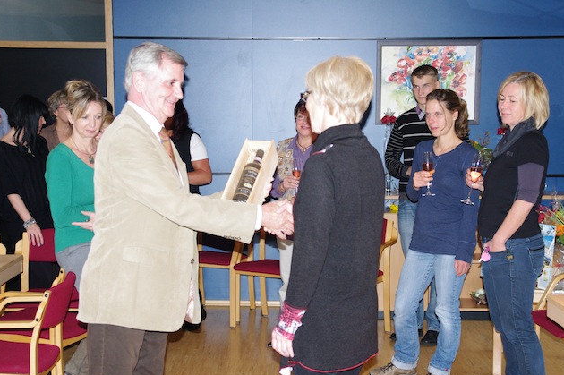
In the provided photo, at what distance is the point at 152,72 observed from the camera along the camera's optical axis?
94.3 inches

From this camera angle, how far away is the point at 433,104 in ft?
12.4

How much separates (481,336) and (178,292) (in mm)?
3359

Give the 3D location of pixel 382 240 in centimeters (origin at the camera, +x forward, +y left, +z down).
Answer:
(492, -81, 43)

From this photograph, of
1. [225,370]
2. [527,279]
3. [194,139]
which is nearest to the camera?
[527,279]

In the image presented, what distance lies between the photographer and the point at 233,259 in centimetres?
532

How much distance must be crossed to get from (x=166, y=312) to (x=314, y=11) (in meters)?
3.99

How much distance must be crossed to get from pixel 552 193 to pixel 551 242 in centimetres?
164

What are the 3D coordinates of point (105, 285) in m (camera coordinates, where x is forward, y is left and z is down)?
(2.34, 0.68, 0.38)

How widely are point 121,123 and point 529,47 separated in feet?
14.8

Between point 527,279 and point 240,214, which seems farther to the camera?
point 527,279

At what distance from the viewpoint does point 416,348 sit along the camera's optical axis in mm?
3998

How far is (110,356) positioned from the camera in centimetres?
239

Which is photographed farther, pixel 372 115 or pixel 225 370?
pixel 372 115

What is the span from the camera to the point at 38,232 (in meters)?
4.10

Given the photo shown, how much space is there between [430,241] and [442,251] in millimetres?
98

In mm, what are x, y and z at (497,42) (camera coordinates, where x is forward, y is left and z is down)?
(5663, -1997, -1345)

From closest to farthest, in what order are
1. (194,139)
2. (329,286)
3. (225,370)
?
(329,286) < (225,370) < (194,139)

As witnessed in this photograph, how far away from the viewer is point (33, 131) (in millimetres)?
4502

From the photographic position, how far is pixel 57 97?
454 cm

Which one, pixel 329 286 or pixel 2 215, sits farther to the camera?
pixel 2 215

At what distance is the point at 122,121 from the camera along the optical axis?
2372 mm

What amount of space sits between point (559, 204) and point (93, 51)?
427 cm
